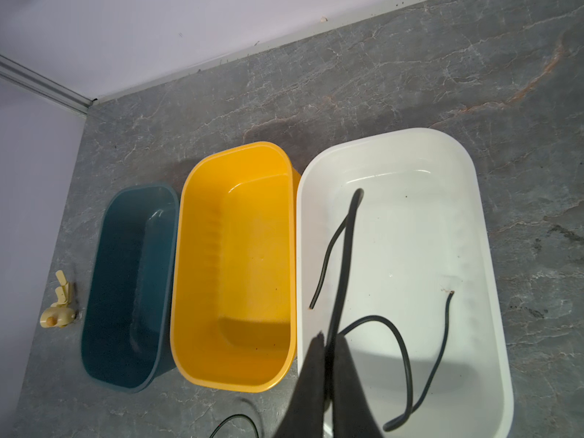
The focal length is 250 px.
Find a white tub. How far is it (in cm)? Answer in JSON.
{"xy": [421, 254], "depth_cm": 26.0}
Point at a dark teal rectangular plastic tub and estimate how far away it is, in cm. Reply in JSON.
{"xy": [126, 352], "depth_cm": 36.8}
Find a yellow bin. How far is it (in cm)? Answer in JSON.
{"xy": [233, 295], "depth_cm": 33.5}
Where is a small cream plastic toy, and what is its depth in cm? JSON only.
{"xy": [58, 315], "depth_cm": 44.0}
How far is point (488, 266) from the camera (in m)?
0.183
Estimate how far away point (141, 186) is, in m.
0.354
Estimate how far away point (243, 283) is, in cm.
33.2
